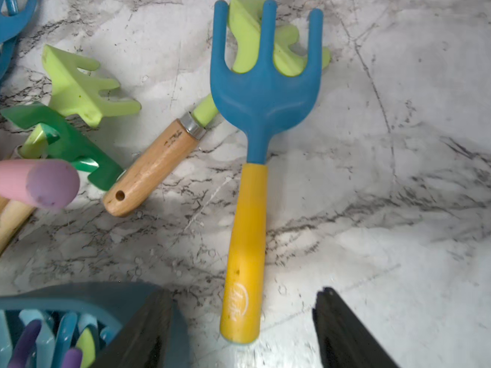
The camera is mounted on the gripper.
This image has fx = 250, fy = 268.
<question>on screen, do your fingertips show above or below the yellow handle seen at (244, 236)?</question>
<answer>below</answer>
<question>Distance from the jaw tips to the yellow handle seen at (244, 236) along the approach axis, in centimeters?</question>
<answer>approx. 5.7 centimeters</answer>
